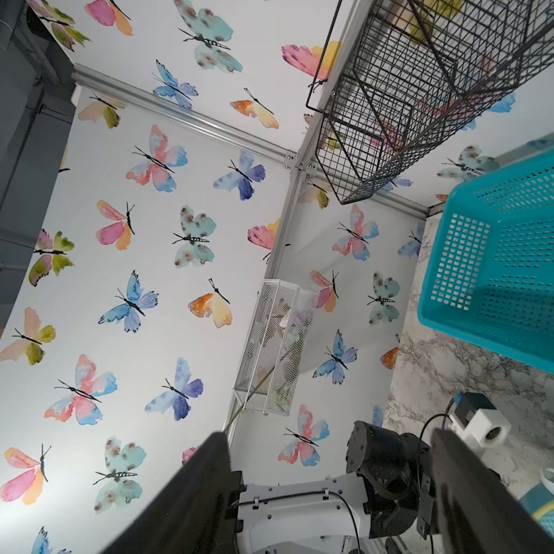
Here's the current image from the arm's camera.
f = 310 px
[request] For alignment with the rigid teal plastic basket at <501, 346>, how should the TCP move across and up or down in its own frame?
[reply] It's 23.0 centimetres to the right and 17.0 centimetres down in the gripper's frame.
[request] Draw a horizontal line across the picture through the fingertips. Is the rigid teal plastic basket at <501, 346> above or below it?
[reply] The rigid teal plastic basket at <501, 346> appears above the fingertips in the picture.
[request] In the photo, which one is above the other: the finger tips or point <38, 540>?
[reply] The finger tips appear above point <38, 540> in the photo.
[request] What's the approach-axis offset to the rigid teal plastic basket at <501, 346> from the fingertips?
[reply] Still 26.3 centimetres.
